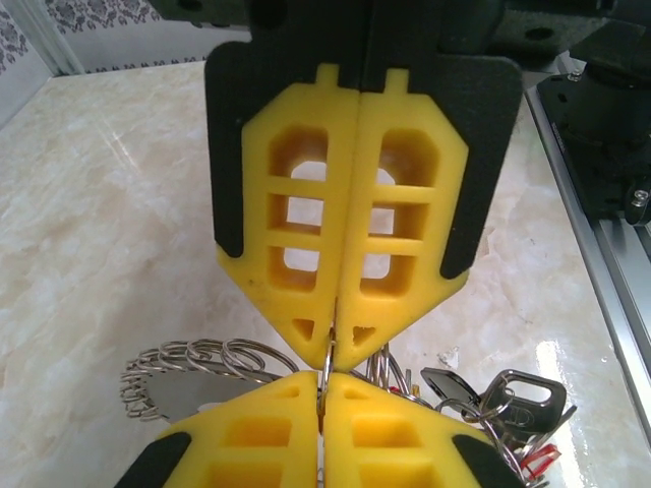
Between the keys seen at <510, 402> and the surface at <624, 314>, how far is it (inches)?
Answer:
7.9 inches
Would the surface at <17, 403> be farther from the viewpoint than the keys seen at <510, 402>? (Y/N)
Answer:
Y
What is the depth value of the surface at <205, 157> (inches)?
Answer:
17.8 inches
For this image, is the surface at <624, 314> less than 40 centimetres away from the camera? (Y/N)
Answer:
Y
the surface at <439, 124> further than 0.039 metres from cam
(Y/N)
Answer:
Y
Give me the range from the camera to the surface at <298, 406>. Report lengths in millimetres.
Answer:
74 millimetres
